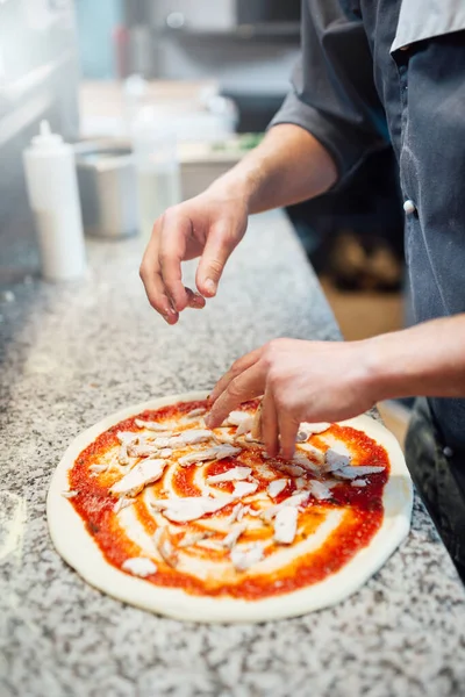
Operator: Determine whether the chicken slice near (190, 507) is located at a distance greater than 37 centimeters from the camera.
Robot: Yes
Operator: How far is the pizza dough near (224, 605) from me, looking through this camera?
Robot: Around 82.8 centimeters.
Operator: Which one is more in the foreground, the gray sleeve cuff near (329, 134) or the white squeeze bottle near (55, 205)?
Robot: The gray sleeve cuff is closer.
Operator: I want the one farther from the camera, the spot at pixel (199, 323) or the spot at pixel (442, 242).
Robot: The spot at pixel (199, 323) is further.
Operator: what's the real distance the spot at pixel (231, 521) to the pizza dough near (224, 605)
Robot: 9.7 centimeters
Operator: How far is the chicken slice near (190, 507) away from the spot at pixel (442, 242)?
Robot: ~34.6 centimeters
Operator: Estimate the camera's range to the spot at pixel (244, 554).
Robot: Depth: 86.6 centimeters.
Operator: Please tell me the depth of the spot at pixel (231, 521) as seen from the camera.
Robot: The spot at pixel (231, 521) sits about 90.7 centimeters away.
